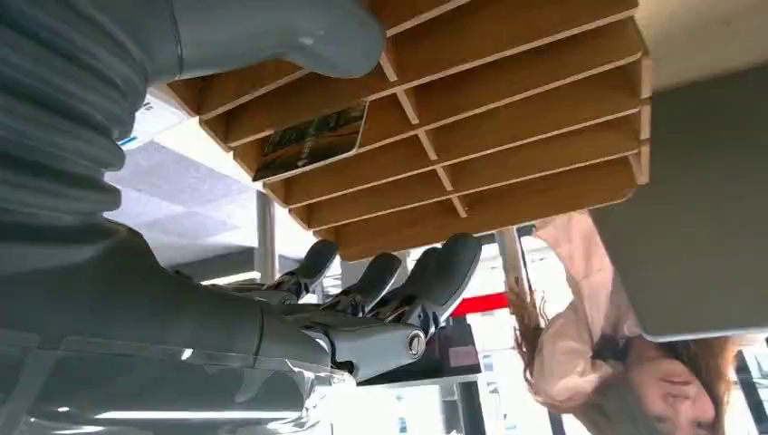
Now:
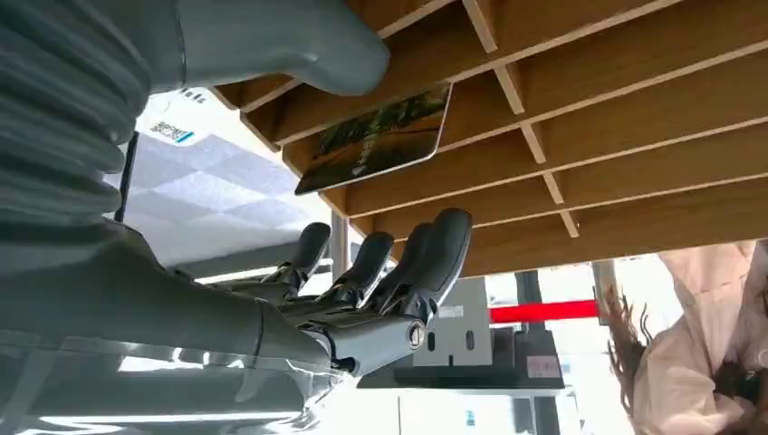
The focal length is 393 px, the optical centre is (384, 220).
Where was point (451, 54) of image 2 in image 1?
[366, 81]
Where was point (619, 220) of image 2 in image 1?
[493, 203]
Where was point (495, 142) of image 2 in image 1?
[399, 145]
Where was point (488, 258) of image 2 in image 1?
[403, 237]
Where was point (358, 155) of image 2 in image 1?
[300, 152]
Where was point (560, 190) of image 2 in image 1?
[449, 180]
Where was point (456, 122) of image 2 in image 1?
[370, 130]
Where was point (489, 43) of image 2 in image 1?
[392, 75]
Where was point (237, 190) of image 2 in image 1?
[152, 203]
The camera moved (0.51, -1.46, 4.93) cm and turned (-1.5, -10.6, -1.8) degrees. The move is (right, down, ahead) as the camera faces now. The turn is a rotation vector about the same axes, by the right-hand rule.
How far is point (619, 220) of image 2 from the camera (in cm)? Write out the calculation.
Same point in image 1: (493, 203)
Lens distortion: small
With the camera's turn undone = (493, 203) rotated by (1.5, 10.6, 1.8) degrees = (577, 196)
Disparity in x = 577 - 619 = -42 px
Pixels from centre = 577 - 384 = 193 px
Depth = (focal length * move right - pixels from centre * move ahead) / disparity = (393 * 0.51 - 193 * 4.93) / (-42) = (200.43 - 951.49) / (-42) = -751.06 / (-42) = 17.9 cm
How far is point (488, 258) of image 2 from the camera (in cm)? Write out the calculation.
Same point in image 1: (403, 237)
Lens distortion: small
With the camera's turn undone = (403, 237) rotated by (1.5, 10.6, 1.8) degrees = (477, 229)
Disparity in y = 229 - 258 = -29 px
Pixels from centre = 229 - 220 = 9 px
Depth = (focal length * move down - pixels from centre * move ahead) / disparity = (393 * (-1.46) - 9 * 4.93) / (-29) = (-573.78 - 44.37) / (-29) = -618.15 / (-29) = 21.3 cm
